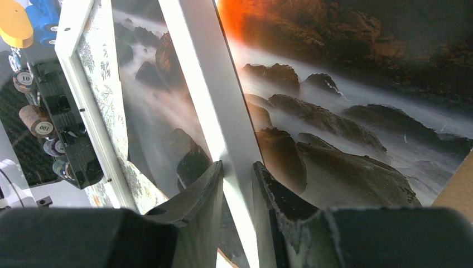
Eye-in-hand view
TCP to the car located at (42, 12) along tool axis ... 0.29 metres
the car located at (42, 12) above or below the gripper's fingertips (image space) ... Above
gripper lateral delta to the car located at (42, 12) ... Left: 0.30 metres
